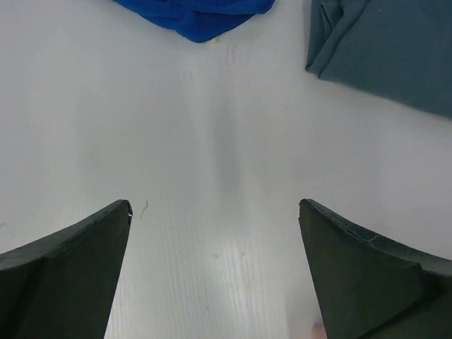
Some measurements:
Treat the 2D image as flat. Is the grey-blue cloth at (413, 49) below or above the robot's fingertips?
In the 2D image, the grey-blue cloth at (413, 49) is above the robot's fingertips.
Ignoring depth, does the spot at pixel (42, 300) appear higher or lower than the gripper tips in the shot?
The spot at pixel (42, 300) is lower in the shot.
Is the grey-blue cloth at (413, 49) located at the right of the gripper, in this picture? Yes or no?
yes
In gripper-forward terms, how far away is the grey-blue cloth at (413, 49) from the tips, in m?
Projected onto the approach axis, the distance from the fingertips to the grey-blue cloth at (413, 49) comes to 0.177 meters.
